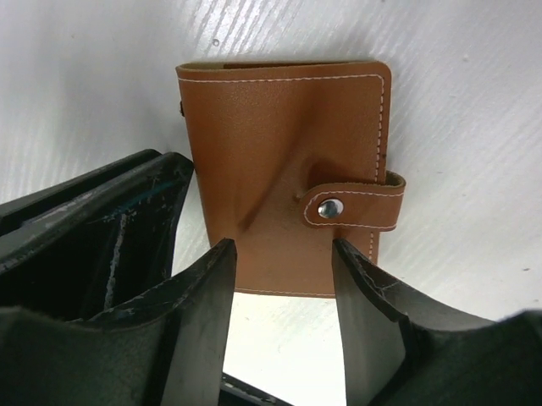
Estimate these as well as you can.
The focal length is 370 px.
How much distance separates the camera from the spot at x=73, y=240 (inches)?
4.5 inches from the camera.
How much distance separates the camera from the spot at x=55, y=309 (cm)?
Approximately 10.9 centimetres.
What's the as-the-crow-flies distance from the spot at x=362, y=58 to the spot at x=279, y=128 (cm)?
Approximately 3.9 centimetres.
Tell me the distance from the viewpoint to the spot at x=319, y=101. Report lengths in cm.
Somewhere near 12.2 centimetres.
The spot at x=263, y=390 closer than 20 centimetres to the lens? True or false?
false
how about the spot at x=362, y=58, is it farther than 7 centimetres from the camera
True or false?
true
